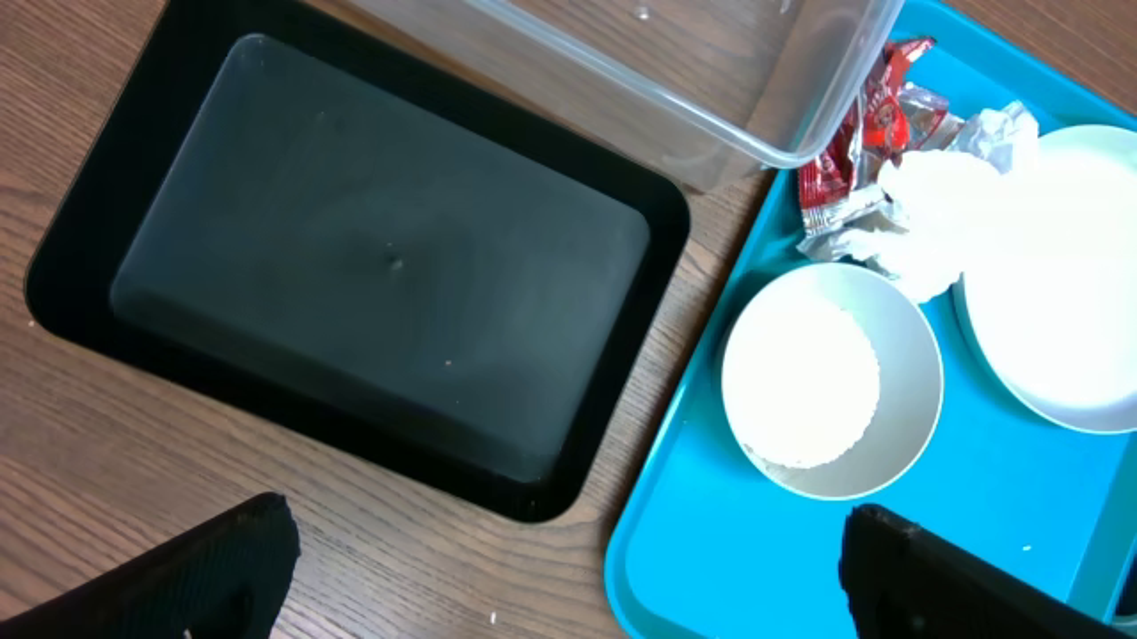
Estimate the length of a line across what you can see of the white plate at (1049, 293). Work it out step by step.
Actual span: about 17.1 cm
Edges: (1046, 137), (1046, 416)
Span in the image = 416 - 137 = 279 px
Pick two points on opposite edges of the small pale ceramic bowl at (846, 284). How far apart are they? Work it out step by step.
Actual span: about 11.9 cm
Edges: (752, 462), (910, 304)
Span in the image = sqrt((910 - 752)^2 + (462 - 304)^2) = 223 px
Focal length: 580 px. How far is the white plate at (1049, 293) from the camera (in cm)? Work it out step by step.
Depth = focal length * actual span / span in the image = 580 * 17.1 / 279 = 35.5 cm
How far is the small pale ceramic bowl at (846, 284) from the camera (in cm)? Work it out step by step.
Depth = focal length * actual span / span in the image = 580 * 11.9 / 223 = 31.0 cm
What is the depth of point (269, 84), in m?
0.306
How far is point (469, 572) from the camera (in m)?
0.315
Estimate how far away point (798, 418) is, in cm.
32.7
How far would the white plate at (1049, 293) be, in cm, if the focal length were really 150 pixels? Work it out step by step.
Depth = focal length * actual span / span in the image = 150 * 17.1 / 279 = 9.2 cm
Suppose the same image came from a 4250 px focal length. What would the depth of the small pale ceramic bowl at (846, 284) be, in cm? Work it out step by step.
Depth = focal length * actual span / span in the image = 4250 * 11.9 / 223 = 226.8 cm
